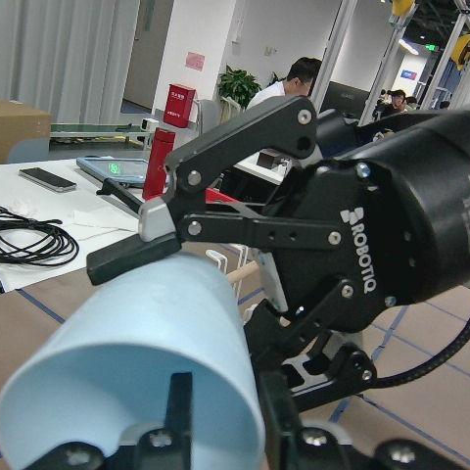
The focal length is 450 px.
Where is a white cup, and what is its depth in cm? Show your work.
Position in the image: (163, 320)
Edges: (27, 361), (249, 361)
Apparent size = 249 - 27 = 222 px
Physical size ≈ 7.2 cm
Distance from the camera = focal length · physical size / apparent size = 450 · 7.2 / 222 = 14.6 cm
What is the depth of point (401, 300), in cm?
20.4
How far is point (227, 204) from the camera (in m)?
0.198
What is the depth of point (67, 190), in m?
1.323
